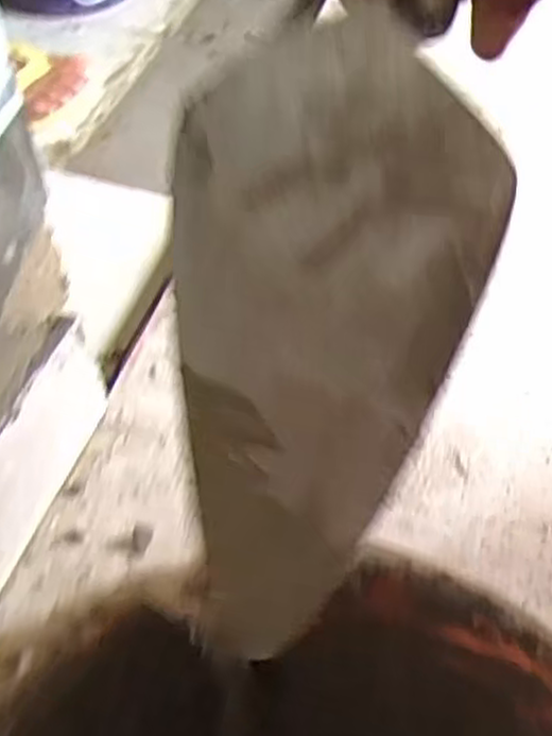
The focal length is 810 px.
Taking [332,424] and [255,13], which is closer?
[332,424]

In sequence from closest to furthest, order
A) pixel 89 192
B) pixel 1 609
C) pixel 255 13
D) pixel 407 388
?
pixel 407 388 < pixel 1 609 < pixel 89 192 < pixel 255 13

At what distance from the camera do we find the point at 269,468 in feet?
0.742

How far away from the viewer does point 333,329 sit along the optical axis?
0.685ft

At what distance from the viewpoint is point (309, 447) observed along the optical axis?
8.64 inches

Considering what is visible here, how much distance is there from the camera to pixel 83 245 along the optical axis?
2.450 feet

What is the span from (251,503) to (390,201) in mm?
93

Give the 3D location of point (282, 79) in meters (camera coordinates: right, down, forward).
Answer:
(0.002, -0.072, 0.198)

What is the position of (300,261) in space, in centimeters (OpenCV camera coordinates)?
(0.7, -2.8, 20.9)

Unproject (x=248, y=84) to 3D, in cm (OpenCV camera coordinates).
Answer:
(-0.7, -7.3, 20.4)

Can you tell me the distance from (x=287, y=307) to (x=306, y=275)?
10 mm

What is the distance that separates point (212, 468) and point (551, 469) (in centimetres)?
37.2

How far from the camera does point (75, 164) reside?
0.779 meters

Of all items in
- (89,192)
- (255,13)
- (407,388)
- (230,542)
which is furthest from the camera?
(255,13)

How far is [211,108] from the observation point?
0.212m

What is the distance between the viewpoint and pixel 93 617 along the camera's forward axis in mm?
292

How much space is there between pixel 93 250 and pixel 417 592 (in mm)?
519

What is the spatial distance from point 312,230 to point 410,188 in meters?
0.029

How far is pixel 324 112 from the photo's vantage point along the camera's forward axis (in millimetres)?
196

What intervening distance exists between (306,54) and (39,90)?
0.649 meters

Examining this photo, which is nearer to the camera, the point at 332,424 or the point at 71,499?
the point at 332,424

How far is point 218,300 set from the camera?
223mm

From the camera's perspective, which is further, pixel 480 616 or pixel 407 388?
pixel 480 616
